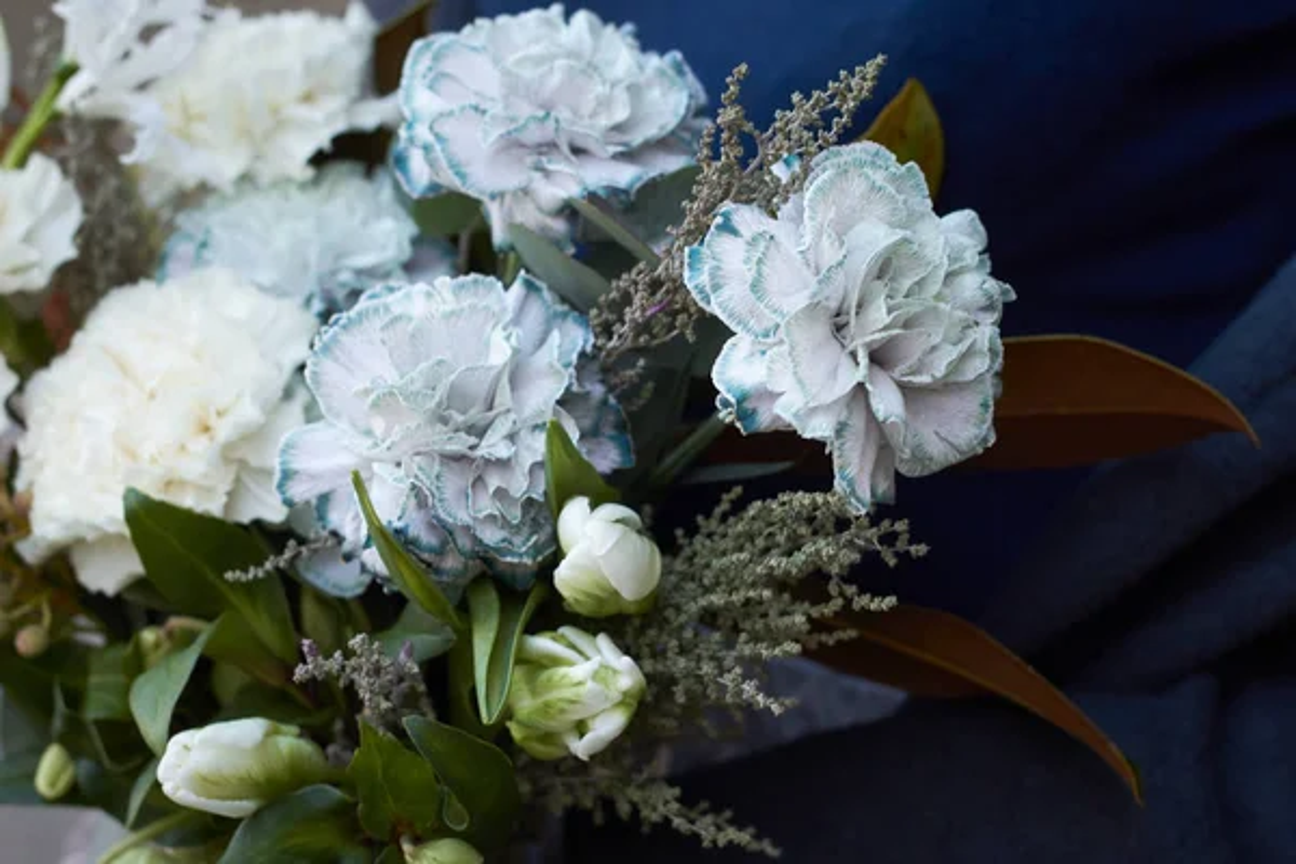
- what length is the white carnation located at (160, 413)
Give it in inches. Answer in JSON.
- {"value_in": 3.5}
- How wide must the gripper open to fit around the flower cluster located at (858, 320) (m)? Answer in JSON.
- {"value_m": 0.062}
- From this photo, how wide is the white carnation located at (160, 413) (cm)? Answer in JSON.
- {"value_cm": 6.3}
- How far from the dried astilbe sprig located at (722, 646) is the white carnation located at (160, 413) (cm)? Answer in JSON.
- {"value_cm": 14.6}
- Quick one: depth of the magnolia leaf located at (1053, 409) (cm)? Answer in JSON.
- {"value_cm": 47.1}
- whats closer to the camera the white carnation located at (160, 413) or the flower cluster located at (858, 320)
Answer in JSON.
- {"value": "flower cluster"}
